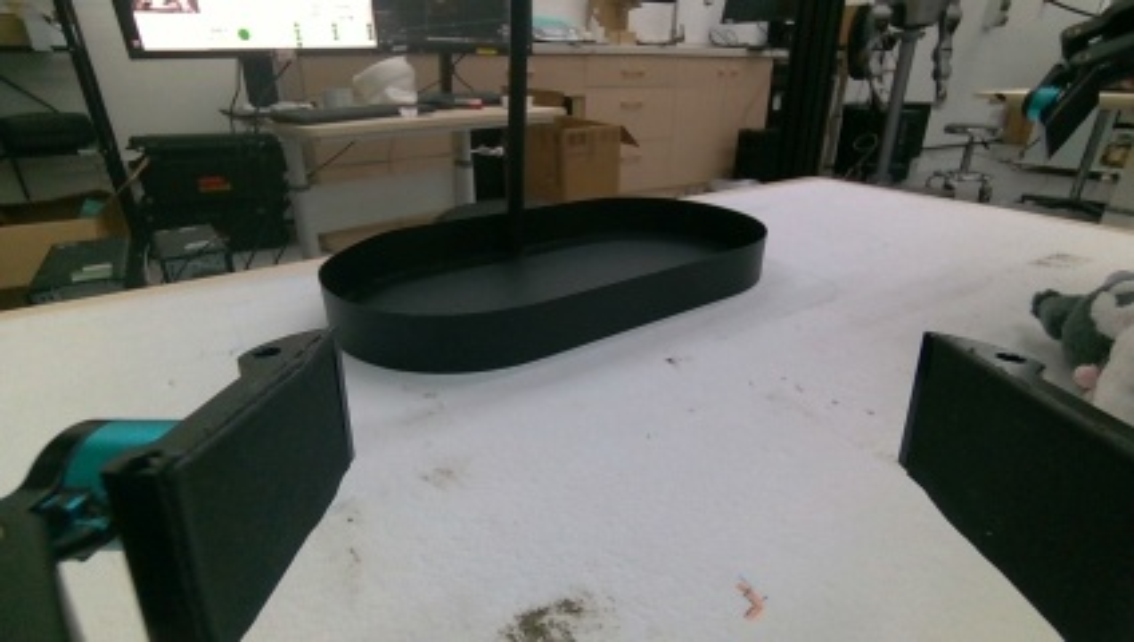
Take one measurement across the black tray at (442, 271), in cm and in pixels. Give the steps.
Actual size ~ 25.3 cm
Edges: (331, 316), (762, 250)
Size in pixels = sqrt((762 - 331)**2 + (316 - 250)**2) = 436 px
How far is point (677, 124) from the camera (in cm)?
323.7
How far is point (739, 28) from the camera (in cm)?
333.5
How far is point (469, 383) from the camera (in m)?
0.26
